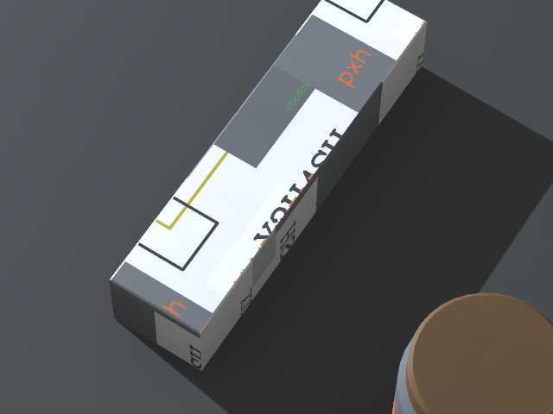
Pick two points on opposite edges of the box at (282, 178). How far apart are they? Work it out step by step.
Physical size ~ 5.9 cm
Edge pixels: (220, 133), (320, 205)
Apparent size = sqrt((320 - 220)**2 + (205 - 133)**2) = 123 px
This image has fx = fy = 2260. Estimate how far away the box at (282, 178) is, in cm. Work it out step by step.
Depth = focal length * physical size / apparent size = 2260 * 5.9 / 123 = 108.4 cm
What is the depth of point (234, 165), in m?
1.00
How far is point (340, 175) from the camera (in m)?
1.04
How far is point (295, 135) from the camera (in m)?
1.00
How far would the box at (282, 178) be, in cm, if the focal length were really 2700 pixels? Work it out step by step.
Depth = focal length * physical size / apparent size = 2700 * 5.9 / 123 = 129.5 cm
